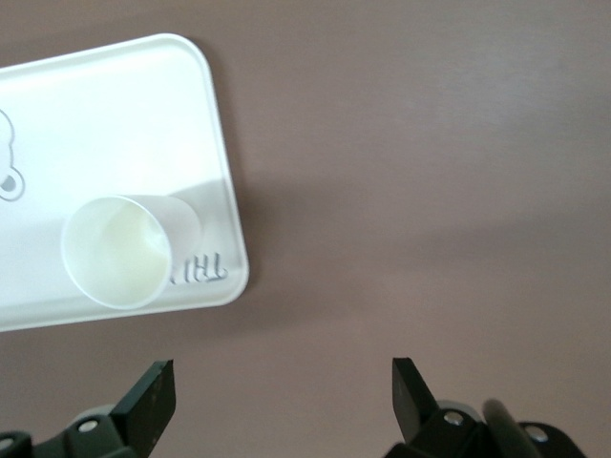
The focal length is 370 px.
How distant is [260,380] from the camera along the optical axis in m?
0.35

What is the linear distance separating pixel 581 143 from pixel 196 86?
30.3 cm

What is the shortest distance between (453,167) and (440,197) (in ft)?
0.08

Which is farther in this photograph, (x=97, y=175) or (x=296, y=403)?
(x=296, y=403)

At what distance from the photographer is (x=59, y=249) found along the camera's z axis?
33.5cm

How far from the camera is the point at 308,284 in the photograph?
32.3 cm

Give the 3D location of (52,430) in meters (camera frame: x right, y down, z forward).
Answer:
(-0.264, 0.207, 0.378)

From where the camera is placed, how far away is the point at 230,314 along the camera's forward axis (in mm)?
336

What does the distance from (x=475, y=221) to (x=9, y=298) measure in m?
0.43

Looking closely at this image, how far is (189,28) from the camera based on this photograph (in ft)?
0.95

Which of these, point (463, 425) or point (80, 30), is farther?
point (80, 30)

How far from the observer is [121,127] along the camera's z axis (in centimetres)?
30.6

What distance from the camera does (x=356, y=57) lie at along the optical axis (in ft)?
0.93

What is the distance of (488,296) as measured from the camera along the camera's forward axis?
311 mm

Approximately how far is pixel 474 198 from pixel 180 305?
267 mm

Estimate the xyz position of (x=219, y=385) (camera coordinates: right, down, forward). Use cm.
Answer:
(-8.5, 14.9, 35.1)

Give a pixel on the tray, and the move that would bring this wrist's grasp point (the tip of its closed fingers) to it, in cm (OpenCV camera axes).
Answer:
(115, 114), offset (-14.8, -15.5, 14.0)

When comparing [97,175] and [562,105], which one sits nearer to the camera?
[562,105]
